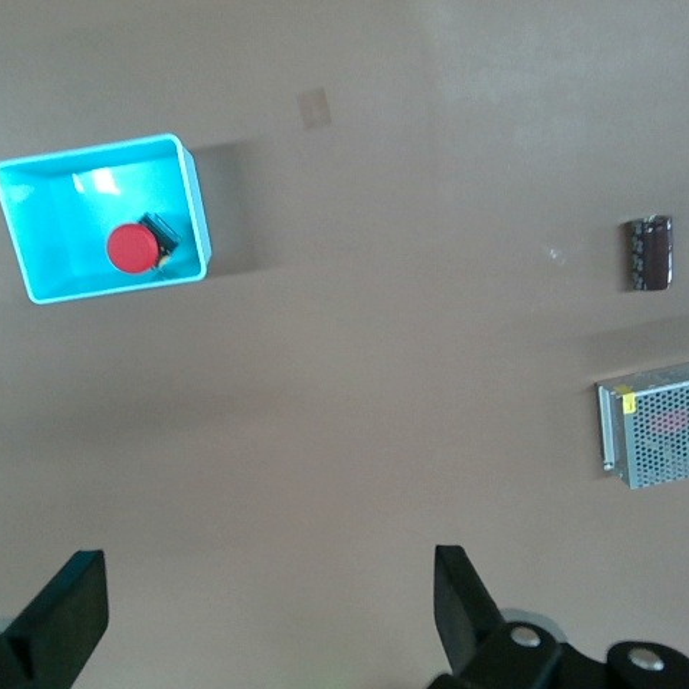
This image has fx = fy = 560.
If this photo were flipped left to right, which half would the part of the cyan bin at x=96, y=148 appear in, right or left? right
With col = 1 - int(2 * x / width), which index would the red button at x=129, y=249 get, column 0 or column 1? column 1
